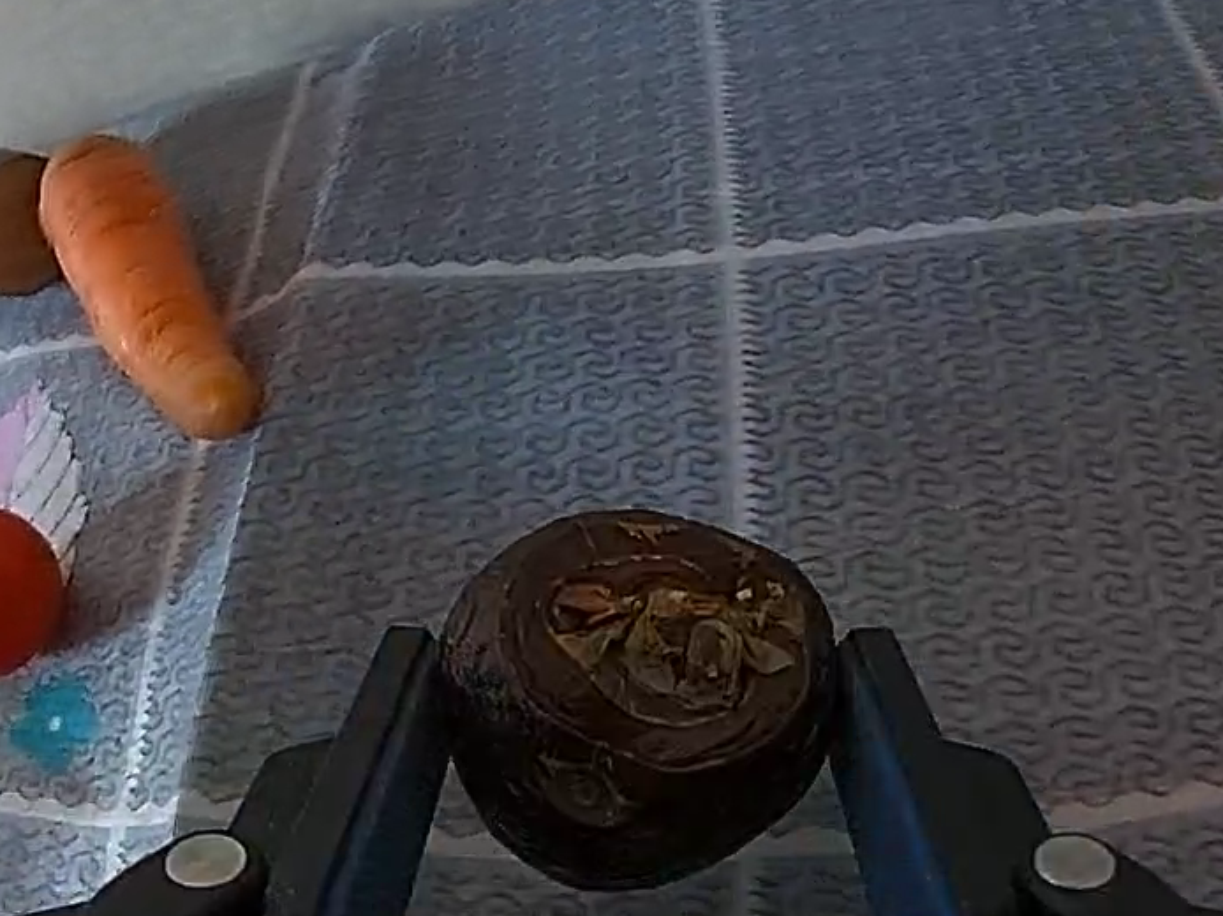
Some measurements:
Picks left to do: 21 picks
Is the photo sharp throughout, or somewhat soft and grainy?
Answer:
Somewhat soft and grainy
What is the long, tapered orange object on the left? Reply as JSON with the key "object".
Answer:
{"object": "carrot"}
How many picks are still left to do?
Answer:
There are 21 picks left to do.
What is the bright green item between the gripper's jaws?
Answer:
It's dark brown, not green
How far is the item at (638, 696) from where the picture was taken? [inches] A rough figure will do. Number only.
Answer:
4
